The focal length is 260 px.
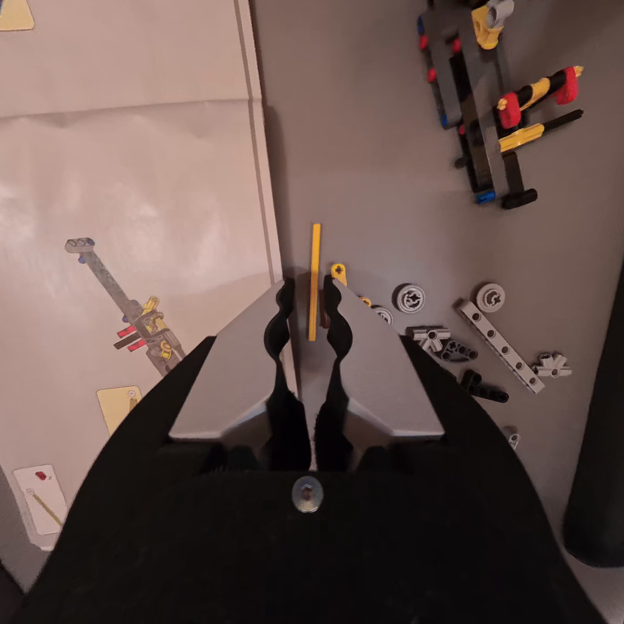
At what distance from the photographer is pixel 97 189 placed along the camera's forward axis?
13.6 centimetres

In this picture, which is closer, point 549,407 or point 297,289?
point 297,289

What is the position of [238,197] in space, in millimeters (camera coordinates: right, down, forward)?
(-39, -61, 139)

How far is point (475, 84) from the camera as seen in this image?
0.141m

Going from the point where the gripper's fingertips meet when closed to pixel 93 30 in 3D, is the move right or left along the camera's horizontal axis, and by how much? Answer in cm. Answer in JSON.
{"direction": "left", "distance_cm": 10.8}

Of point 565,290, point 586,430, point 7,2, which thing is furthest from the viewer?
point 586,430

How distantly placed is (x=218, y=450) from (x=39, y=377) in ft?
0.567

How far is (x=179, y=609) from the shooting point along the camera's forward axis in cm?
3.7

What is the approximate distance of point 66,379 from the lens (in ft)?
0.526

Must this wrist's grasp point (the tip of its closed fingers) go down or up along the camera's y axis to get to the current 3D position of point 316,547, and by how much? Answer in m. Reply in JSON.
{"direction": "down", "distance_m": 0.053}

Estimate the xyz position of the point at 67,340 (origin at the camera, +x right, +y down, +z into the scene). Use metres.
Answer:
(-0.144, 0.017, 0.155)

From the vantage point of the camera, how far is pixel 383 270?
0.165 m

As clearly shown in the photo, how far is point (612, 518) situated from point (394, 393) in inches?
10.09

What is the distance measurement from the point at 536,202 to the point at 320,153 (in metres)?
0.137

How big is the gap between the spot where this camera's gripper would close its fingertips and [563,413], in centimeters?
21.0

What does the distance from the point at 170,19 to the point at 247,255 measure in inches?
4.73

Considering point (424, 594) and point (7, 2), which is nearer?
point (424, 594)

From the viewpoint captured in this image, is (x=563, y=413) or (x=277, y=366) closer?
(x=277, y=366)

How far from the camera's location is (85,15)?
0.128 m

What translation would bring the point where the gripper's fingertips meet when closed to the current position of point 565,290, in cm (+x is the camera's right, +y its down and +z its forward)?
(16.9, 0.0, 2.3)

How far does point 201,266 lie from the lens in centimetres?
15.0

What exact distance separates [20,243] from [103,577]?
0.575 ft

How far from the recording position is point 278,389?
0.076 meters

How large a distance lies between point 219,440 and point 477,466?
0.194 feet

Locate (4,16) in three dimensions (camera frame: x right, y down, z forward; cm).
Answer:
(-14.7, -14.2, 12.5)

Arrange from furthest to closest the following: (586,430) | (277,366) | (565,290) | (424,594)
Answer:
(586,430) → (565,290) → (277,366) → (424,594)

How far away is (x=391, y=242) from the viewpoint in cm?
16.2
